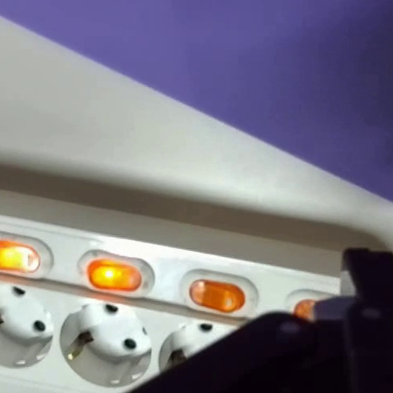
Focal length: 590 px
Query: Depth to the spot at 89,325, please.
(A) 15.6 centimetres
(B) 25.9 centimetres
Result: B
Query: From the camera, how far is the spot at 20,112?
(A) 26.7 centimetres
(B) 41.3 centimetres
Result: A
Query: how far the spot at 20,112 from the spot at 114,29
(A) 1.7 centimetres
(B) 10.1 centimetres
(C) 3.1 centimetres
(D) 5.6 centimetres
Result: D
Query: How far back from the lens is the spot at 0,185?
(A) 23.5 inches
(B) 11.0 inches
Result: B
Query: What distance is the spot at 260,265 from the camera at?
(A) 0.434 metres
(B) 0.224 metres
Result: B
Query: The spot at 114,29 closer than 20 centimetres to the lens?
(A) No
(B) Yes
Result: A
